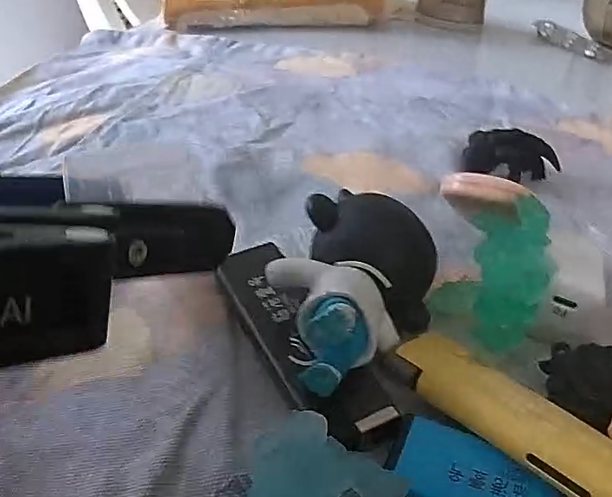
Q: Report the point-to-point distance between pixel 66,393 and pixel 99,93. Report lengths in cm. No need to be exact. Digits only.
A: 24
Q: Report the point-to-point distance between pixel 360,464 and pixel 341,329. Report lengths in cm. No need to be exact. Digits only.
A: 3
Q: Report the point-to-point distance between pixel 66,150 and pixel 354,245. Report lengths in cm. No need to be exact. Digits only.
A: 19
Q: What's the camera's distance to pixel 354,245? Report lengths in cm. No need to be exact. Digits only.
A: 15
Q: Depth check: which is nearer the camera, pixel 360,464 or pixel 66,150?
A: pixel 360,464
Q: i need the depth for pixel 60,114
Report lengths in cm. No need to be exact. Digits only.
A: 30
Q: Tell me: pixel 66,393 or pixel 341,329, which is nearer the camera?
A: pixel 341,329
Q: Quick one: depth of pixel 99,93? Report lengths in cm. No need to be exact. Digits only.
A: 32
